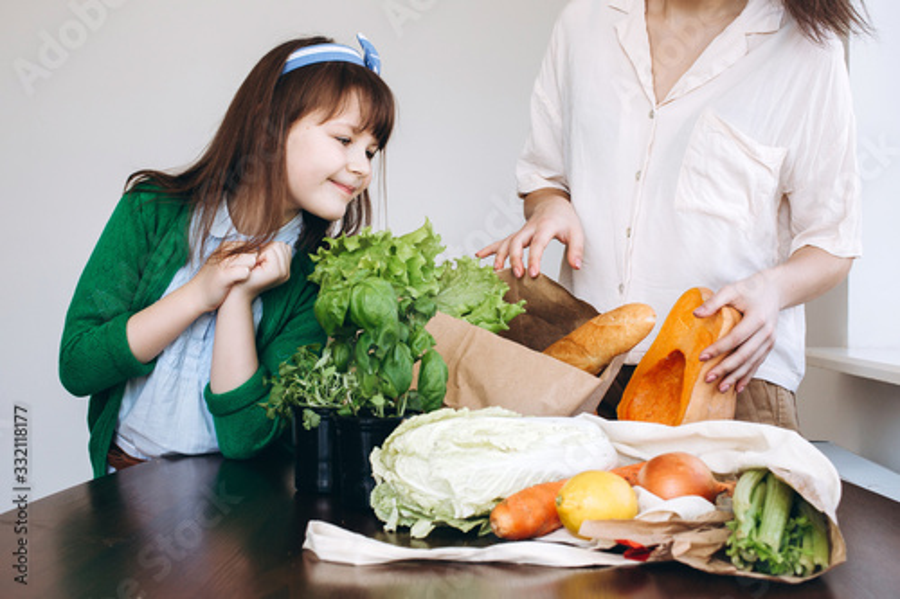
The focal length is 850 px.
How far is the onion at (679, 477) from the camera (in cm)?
72.7
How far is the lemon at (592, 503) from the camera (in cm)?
69.8
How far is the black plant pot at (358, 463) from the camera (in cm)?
84.4
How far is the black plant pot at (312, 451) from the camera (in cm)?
91.7
